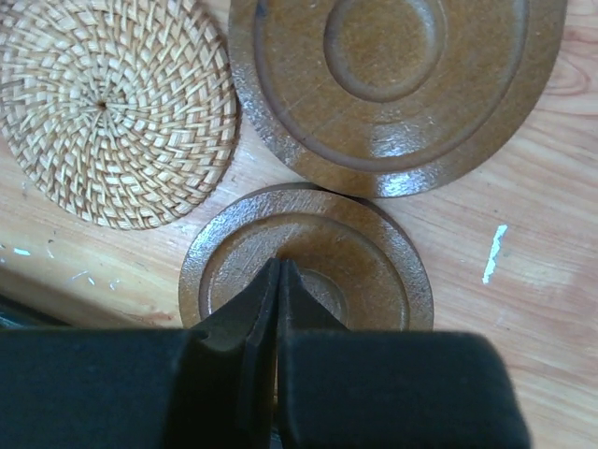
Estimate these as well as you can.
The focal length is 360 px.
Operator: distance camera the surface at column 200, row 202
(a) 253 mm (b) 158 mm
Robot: (b) 158 mm
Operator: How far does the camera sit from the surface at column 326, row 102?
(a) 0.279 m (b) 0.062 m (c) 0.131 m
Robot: (c) 0.131 m
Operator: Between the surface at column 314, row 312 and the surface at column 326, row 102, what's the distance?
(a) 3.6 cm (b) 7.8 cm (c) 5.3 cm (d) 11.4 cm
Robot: (b) 7.8 cm
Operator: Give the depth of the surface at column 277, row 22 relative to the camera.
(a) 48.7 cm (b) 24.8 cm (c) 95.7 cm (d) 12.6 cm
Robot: (d) 12.6 cm
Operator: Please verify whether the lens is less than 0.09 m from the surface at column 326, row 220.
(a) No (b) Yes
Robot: (a) No
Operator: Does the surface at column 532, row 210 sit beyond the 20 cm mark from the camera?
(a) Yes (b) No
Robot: (b) No
